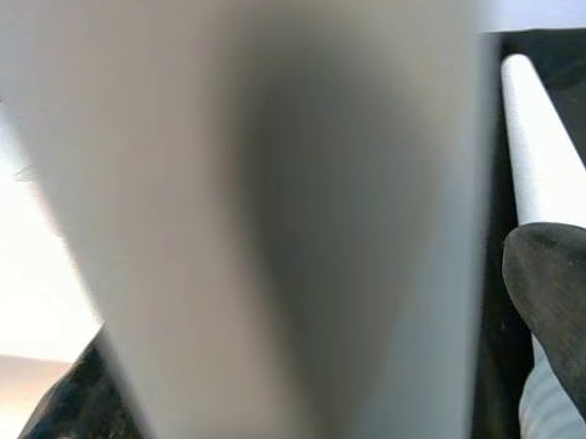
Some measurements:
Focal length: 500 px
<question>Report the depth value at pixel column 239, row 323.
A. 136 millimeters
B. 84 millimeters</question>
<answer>B</answer>
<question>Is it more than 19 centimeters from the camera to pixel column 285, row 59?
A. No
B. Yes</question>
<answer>A</answer>
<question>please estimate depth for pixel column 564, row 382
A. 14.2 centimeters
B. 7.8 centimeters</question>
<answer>B</answer>
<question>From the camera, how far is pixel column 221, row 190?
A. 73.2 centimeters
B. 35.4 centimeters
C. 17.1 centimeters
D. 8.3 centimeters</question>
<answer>D</answer>
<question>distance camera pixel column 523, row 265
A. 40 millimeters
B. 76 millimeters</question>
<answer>B</answer>
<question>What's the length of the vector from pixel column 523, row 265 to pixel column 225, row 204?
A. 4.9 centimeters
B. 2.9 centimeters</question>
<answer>A</answer>
